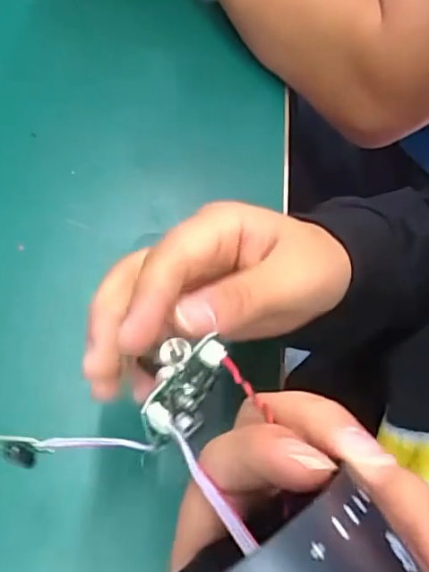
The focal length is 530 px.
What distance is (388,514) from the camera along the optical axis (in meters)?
0.133

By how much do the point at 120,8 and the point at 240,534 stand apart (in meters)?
0.473

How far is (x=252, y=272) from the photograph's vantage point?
208 millimetres

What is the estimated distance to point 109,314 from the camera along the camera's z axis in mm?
184

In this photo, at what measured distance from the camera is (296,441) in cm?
13.1

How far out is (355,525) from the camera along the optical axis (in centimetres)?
11.0

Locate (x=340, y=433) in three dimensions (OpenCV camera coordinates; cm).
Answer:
(2.9, 3.5, 13.7)

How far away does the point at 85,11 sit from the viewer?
1.534 feet

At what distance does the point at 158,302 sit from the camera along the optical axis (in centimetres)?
17.1

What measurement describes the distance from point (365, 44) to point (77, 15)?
27.7 cm

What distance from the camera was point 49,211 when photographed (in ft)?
1.750

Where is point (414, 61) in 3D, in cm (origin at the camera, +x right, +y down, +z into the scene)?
(12.2, -14.3, 34.4)

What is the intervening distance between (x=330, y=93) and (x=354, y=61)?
0.030m

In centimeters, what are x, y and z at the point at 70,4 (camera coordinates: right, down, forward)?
(-13.7, -26.4, 46.3)

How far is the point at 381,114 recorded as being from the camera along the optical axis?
14.68 inches
